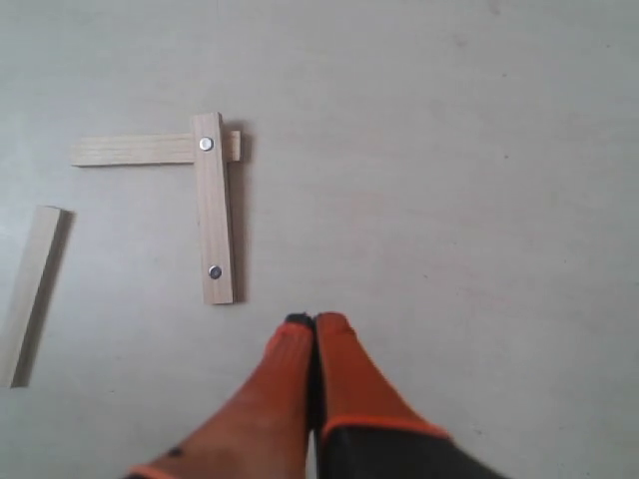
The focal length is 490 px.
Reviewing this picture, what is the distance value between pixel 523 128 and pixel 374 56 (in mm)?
92

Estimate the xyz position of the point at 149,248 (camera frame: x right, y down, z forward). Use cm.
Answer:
(-10.2, 1.8, 29.7)

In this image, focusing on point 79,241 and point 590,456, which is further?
point 79,241

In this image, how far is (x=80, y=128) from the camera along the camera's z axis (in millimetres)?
316

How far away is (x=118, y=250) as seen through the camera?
0.300 metres

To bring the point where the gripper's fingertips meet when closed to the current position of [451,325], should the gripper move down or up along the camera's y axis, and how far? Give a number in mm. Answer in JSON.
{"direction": "down", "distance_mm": 24}

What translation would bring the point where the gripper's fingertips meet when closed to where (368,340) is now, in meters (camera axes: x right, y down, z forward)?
(0.028, 0.034, 0.146)

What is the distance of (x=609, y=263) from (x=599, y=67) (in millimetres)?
103

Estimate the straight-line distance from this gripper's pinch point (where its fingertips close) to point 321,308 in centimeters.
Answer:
15.4

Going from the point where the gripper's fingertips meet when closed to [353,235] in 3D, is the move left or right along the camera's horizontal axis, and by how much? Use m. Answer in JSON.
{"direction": "right", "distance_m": 0.021}

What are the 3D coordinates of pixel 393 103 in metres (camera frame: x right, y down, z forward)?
(0.043, -0.066, 0.280)

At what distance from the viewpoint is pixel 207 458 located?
0.062 meters

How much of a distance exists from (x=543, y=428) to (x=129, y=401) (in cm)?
22.5

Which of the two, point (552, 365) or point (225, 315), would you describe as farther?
point (225, 315)

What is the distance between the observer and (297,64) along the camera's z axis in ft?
0.965

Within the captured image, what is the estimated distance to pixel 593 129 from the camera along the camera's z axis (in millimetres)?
258

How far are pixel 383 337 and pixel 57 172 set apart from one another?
227 mm

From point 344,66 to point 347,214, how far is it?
8.7 cm

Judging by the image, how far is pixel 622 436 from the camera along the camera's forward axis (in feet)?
0.783

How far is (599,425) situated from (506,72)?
0.186m

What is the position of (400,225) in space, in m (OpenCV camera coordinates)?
(0.046, 0.003, 0.271)

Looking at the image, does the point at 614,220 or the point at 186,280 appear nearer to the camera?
the point at 614,220

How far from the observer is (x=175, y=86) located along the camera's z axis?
12.10 inches

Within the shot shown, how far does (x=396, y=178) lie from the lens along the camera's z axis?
274 mm

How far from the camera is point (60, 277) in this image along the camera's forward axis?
1.001 ft
